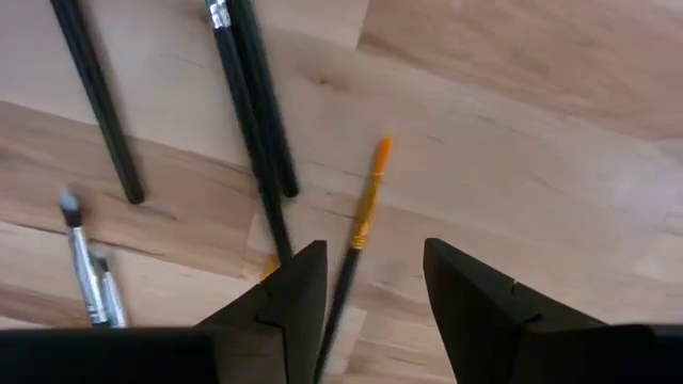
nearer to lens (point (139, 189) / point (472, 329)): point (472, 329)
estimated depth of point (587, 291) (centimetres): 13.2
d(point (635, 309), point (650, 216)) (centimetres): 4.1
